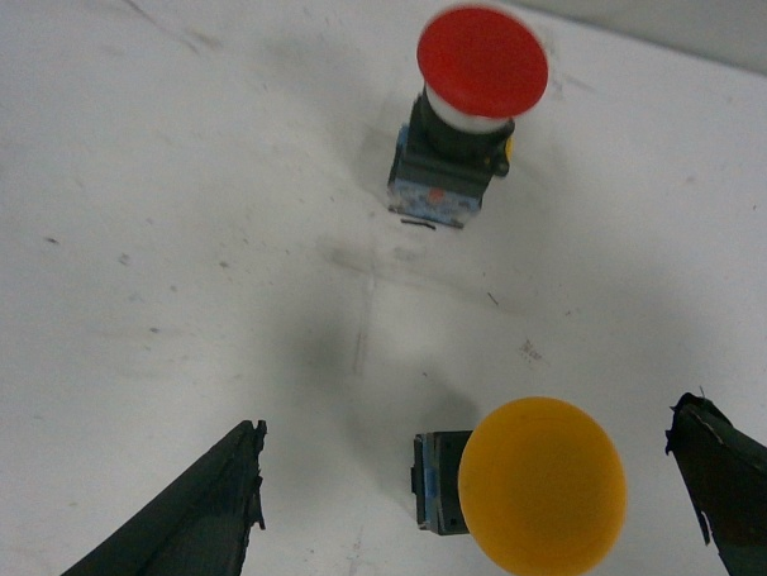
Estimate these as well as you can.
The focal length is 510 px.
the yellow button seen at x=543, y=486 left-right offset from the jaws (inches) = 0.8 right
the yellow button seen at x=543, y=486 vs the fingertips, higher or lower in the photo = lower
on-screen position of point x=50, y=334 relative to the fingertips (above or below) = above
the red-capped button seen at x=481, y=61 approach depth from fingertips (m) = 0.084
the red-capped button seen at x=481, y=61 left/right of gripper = right
